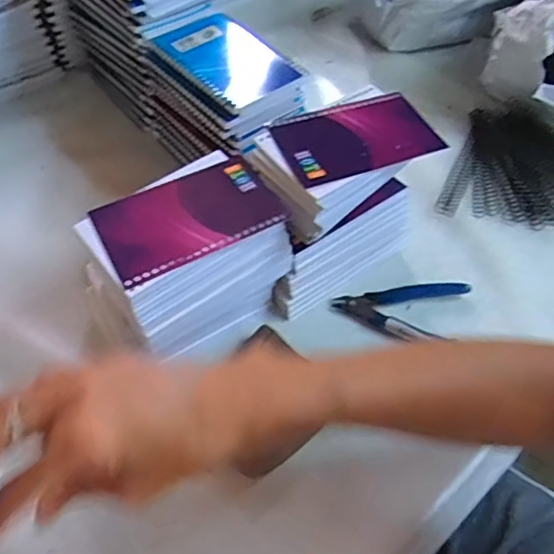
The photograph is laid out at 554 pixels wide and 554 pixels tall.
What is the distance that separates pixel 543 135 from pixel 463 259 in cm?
21.1

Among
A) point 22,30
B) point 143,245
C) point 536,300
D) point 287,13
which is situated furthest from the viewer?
point 287,13

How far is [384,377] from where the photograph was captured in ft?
1.046

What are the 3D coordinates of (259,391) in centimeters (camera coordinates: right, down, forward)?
(-0.9, 5.5, 29.4)

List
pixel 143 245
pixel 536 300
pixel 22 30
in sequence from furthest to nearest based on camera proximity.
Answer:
pixel 22 30
pixel 536 300
pixel 143 245

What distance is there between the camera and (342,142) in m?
0.460

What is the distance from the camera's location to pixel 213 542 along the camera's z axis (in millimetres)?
394

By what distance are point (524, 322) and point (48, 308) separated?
402 millimetres

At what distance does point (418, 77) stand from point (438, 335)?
1.198 ft

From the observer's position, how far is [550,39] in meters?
0.572

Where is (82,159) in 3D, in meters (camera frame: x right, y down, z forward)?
(-0.200, -0.122, 0.590)

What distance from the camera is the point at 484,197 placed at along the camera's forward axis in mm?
587

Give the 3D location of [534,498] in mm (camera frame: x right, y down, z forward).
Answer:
(245, 208, 578)

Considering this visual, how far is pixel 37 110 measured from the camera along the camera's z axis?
2.103ft

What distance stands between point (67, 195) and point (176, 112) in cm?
13.3

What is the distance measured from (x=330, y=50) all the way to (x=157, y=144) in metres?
0.276

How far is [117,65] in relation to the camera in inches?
24.02

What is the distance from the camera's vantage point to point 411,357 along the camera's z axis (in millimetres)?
340

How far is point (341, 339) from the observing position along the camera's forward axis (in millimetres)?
496

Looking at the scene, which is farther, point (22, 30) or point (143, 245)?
point (22, 30)

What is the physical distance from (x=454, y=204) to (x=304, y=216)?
0.210 m

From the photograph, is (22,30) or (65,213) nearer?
(65,213)

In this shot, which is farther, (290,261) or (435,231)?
(435,231)
